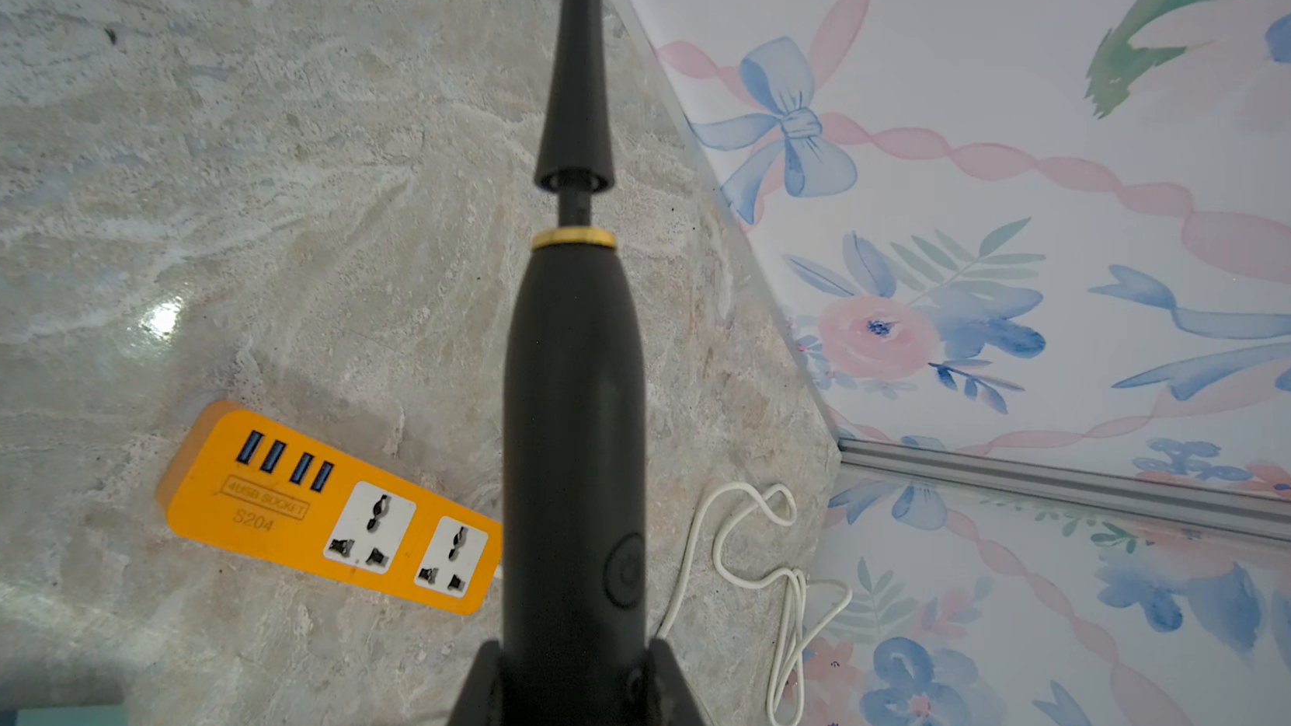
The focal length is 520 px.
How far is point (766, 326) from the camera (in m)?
0.565
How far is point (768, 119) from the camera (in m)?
0.441
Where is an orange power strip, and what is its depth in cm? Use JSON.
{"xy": [268, 495], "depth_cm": 21.4}
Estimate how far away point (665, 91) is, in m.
0.433
